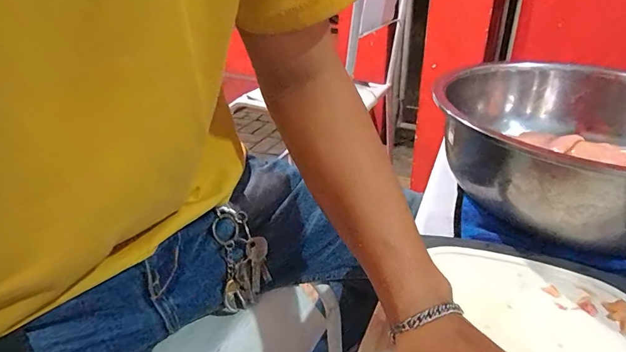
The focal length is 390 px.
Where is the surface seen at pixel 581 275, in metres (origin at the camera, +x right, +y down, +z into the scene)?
(0.254, 0.095, 0.348)

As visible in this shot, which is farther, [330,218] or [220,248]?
[220,248]

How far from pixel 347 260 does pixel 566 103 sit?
0.42m

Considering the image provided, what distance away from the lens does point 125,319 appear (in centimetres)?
33.6

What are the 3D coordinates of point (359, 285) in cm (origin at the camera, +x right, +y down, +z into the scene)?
(7.3, 16.9, 59.8)

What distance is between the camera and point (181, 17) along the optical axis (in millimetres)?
218

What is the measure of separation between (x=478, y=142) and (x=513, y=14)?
645 mm

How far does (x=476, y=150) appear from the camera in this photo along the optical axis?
414 mm

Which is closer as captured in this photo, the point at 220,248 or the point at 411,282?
the point at 411,282

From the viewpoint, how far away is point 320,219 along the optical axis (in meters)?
0.47

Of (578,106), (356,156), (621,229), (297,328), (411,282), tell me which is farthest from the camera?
(578,106)

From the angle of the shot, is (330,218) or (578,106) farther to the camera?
(578,106)

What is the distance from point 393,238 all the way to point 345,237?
44mm

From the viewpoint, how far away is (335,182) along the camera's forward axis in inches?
12.24

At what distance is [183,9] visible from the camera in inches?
8.52

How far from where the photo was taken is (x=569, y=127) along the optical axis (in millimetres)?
534

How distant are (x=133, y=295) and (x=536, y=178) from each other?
1.176 ft

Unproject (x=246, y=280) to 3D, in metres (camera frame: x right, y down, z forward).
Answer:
(-0.066, 0.106, 0.409)

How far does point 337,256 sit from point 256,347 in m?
0.13

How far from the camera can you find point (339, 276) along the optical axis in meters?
0.48

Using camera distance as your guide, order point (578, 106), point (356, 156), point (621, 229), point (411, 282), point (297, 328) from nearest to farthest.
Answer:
1. point (411, 282)
2. point (356, 156)
3. point (621, 229)
4. point (297, 328)
5. point (578, 106)

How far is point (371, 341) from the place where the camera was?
305 millimetres

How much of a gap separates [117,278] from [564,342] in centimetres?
34.8
